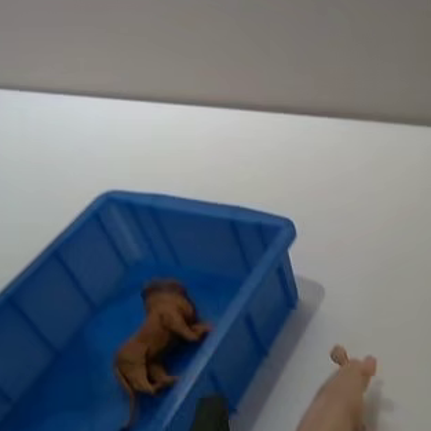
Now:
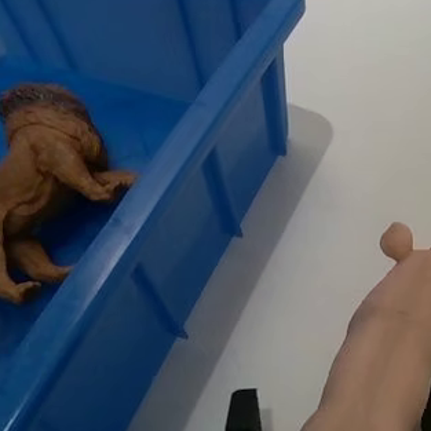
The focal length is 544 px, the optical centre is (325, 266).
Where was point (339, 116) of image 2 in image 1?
[330, 282]
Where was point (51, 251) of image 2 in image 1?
[167, 368]
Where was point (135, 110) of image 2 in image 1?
[212, 286]
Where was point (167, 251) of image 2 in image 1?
[226, 365]
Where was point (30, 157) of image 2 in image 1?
[159, 320]
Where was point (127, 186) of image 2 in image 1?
[207, 332]
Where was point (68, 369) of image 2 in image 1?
[182, 415]
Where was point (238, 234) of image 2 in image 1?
[266, 355]
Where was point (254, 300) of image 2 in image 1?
[275, 393]
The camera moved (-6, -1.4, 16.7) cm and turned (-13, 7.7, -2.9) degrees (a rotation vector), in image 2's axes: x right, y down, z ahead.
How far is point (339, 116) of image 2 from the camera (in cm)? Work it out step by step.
Match in image 1: (330, 282)
Lens distortion: small
Corrected for the turn = (330, 282) rotated by (13, -7.7, 2.9) degrees = (258, 155)
Shift in x = 258 - 339 = -81 px
Pixels from centre = 258 - 325 = -67 px
Depth = (focal length * move right - pixels from centre * move ahead) / shift = (544 * (-6) - (-67) * 16.7) / (-81) = (-3264 - (-1118.9)) / (-81) = -2145.1 / (-81) = 26.5 cm
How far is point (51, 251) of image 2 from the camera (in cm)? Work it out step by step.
Match in image 1: (167, 368)
Lens distortion: small
Corrected for the turn = (167, 368) rotated by (13, -7.7, 2.9) degrees = (85, 235)
Shift in x = 85 - 51 = 34 px
Pixels from centre = 85 - 325 = -240 px
Depth = (focal length * move right - pixels from centre * move ahead) / shift = (544 * (-6) - (-240) * 16.7) / 34 = (-3264 - (-4008)) / 34 = 744 / 34 = 21.9 cm
